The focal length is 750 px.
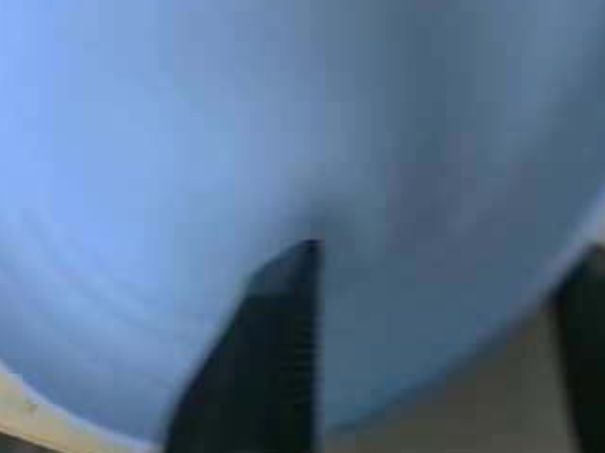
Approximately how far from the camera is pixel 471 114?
14.5 cm

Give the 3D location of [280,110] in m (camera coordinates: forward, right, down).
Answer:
(0.168, -0.005, -0.026)

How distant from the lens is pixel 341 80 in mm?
160

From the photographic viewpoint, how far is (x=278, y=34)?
0.551ft

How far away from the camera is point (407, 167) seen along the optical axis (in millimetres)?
153

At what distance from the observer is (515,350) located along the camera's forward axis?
157 millimetres

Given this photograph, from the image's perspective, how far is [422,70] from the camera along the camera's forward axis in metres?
0.151

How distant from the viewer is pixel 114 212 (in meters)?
0.182

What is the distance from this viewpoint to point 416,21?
151 mm

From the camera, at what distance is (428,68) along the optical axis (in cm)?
15.0

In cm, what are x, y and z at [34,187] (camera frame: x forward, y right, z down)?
(18.5, -6.4, -0.9)
